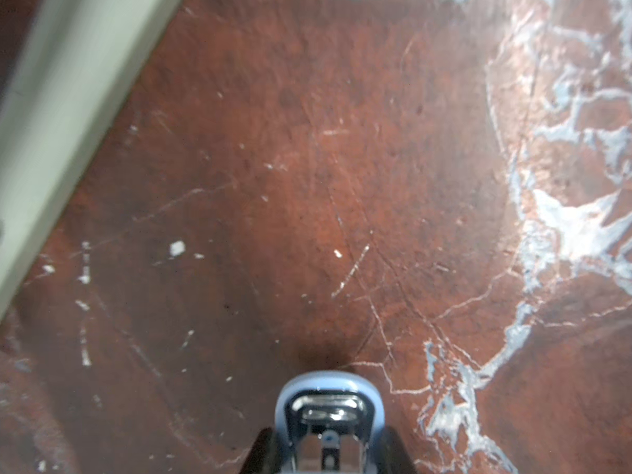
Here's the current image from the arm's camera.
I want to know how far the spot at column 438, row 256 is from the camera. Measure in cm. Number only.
9.7
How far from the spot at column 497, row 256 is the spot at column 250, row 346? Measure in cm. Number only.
7.9
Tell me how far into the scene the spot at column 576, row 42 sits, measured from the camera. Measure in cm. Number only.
8.0
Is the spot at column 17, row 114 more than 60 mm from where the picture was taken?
yes
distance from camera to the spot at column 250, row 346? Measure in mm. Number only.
114
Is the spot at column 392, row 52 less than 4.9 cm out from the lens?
no
